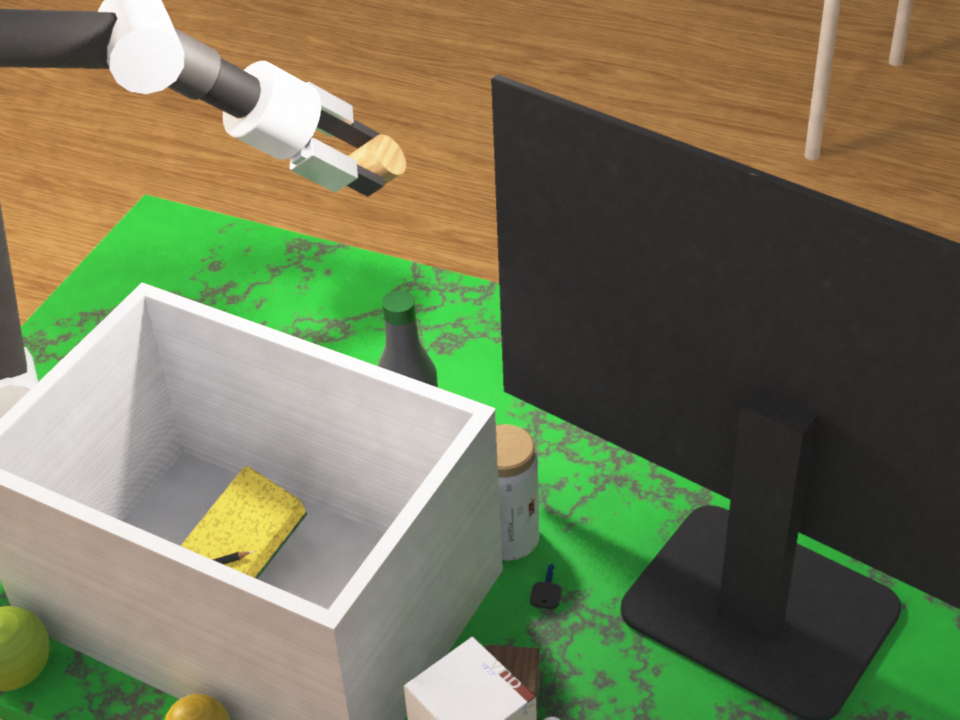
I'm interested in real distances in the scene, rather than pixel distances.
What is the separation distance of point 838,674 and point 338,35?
7.450ft

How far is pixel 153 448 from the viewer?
5.088 ft

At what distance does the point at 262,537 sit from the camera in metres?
1.431

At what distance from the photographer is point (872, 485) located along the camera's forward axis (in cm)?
123.8

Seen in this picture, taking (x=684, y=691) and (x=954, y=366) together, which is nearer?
(x=954, y=366)

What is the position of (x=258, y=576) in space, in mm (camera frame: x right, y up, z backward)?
(-207, -203, -1447)

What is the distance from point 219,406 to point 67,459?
16.0cm

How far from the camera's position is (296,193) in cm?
292.2

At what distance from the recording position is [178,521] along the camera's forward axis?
153.7cm

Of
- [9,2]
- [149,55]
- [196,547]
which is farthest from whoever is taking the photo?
[9,2]

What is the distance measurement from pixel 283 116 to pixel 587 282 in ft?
1.087

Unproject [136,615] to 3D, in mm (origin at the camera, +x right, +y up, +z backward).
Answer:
(-293, -218, -1321)

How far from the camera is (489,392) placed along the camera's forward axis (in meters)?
1.656

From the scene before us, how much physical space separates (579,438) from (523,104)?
1.574 ft

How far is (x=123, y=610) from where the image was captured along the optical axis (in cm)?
132.7

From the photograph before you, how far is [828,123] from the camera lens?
3.019 metres

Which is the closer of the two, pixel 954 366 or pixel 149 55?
pixel 954 366
